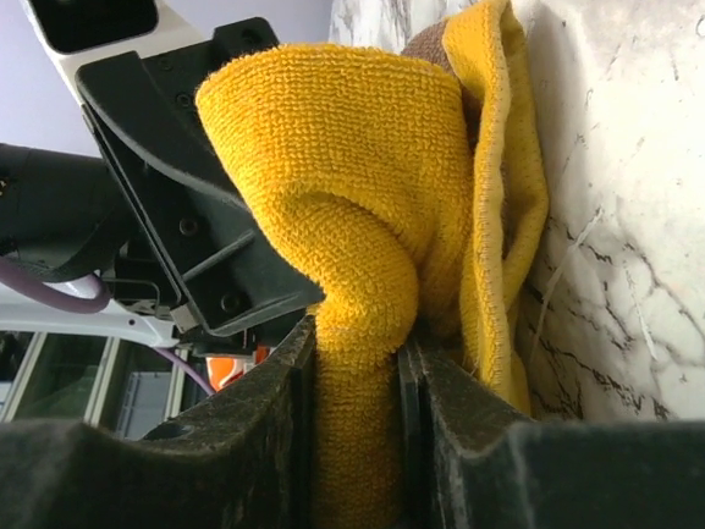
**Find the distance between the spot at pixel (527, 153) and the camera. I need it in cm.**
12.3

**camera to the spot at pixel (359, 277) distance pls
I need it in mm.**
118

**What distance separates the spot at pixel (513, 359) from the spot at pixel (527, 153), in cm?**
4.9

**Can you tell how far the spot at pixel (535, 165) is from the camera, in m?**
0.122

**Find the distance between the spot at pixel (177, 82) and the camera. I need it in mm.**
191

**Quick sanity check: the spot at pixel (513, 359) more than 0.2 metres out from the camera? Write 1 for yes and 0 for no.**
0

